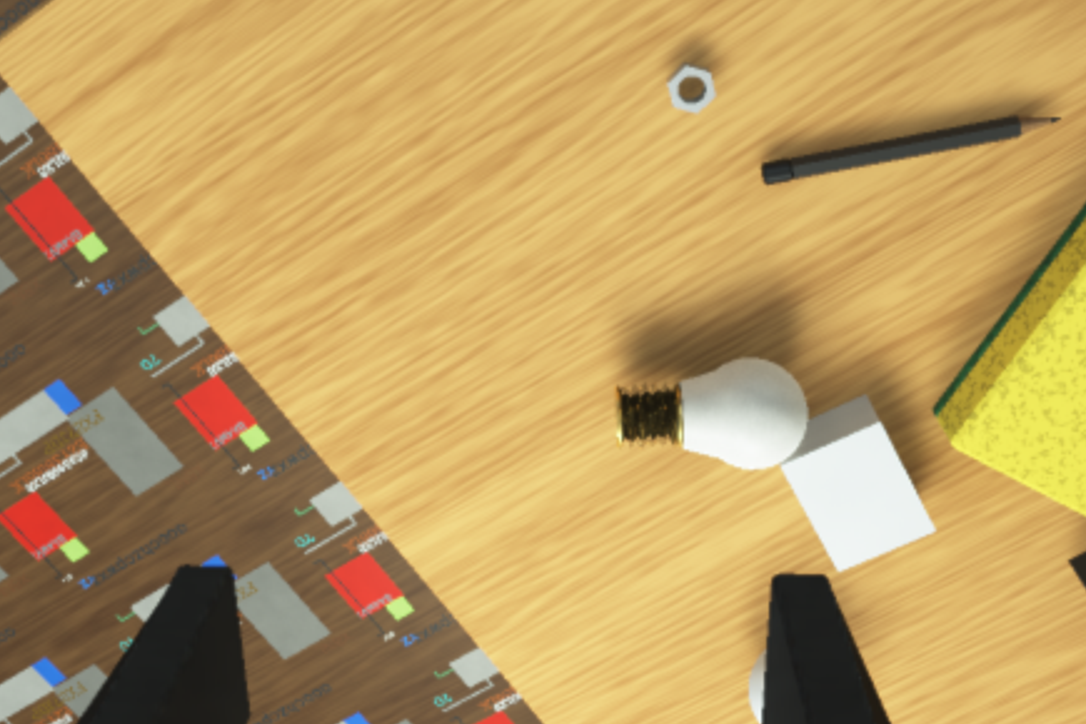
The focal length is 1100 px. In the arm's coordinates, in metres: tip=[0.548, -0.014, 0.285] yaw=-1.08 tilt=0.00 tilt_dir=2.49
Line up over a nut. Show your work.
Nut: at (695, 101)
Going straight down, the gripper lands at: (563, 93)
Gap right in the picture ≈ 0.049 m
Gap up in the picture ≈ -0.001 m
Picture right, in the arm's axes = (cos(yaw), sin(yaw)) = (cos(-1.08), sin(-1.08)) = (0.471, -0.882)
Picture up, in the arm's axes = (-sin(yaw), cos(yaw)) = (0.882, 0.471)
Move = gap right × picture right + gap up × picture up = 0.049 × (0.471, -0.882) + (-0.001) × (0.882, 0.471) = (0.022, -0.044) m
Goal = tip + move = (0.548, -0.014) + (0.022, -0.044) = (0.570, -0.058) m
Distance to move = √(0.022² + (-0.044)²) = 0.049 m
Already lined up (within 0.02 m)? 0.049 ≥ 0.02, so no
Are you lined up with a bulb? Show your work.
Bulb: at (722, 413)
Going straight down, the gripper lands at: (563, 93)
Gap right in the picture ≈ 0.061 m
Gap up in the picture ≈ -0.115 m
Picture right, in the arm's axes = (cos(yaw), sin(yaw)) = (cos(-1.08), sin(-1.08)) = (0.471, -0.882)
Picture up, in the arm's axes = (-sin(yaw), cos(yaw)) = (0.882, 0.471)
Move = gap right × picture right + gap up × picture up = 0.061 × (0.471, -0.882) + (-0.115) × (0.882, 0.471) = (-0.073, -0.108) m
Goal = tip + move = (0.548, -0.014) + (-0.073, -0.108) = (0.475, -0.122) m
Distance to move = √((-0.073)² + (-0.108)²) = 0.130 m
Lined up (within 0.02 m)? 0.130 ≥ 0.02, so no
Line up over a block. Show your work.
Block: at (855, 485)
Going straight down, the gripper lands at: (563, 93)
Gap right in the picture ≈ 0.117 m
Gap up in the picture ≈ -0.156 m
Picture right, in the arm's axes = (cos(yaw), sin(yaw)) = (cos(-1.08), sin(-1.08)) = (0.471, -0.882)
Picture up, in the arm's axes = (-sin(yaw), cos(yaw)) = (0.882, 0.471)
Move = gap right × picture right + gap up × picture up = 0.117 × (0.471, -0.882) + (-0.156) × (0.882, 0.471) = (-0.082, -0.177) m
Goal = tip + move = (0.548, -0.014) + (-0.082, -0.177) = (0.466, -0.191) m
Distance to move = √((-0.082)² + (-0.177)²) = 0.195 m
Already lined up (within 0.02 m)? 0.195 ≥ 0.02, so no
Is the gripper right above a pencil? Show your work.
Pencil: at (900, 148)
Going straight down, the gripper lands at: (563, 93)
Gap right in the picture ≈ 0.126 m
Gap up in the picture ≈ -0.019 m
Picture right, in the arm's axes = (cos(yaw), sin(yaw)) = (cos(-1.08), sin(-1.08)) = (0.471, -0.882)
Picture up, in the arm's axes = (-sin(yaw), cos(yaw)) = (0.882, 0.471)
Move = gap right × picture right + gap up × picture up = 0.126 × (0.471, -0.882) + (-0.019) × (0.882, 0.471) = (0.043, -0.120) m
Goal = tip + move = (0.548, -0.014) + (0.043, -0.120) = (0.591, -0.134) m
Distance to move = √(0.043² + (-0.120)²) = 0.127 m
Lined up (within 0.02 m)? 0.127 ≥ 0.02, so no
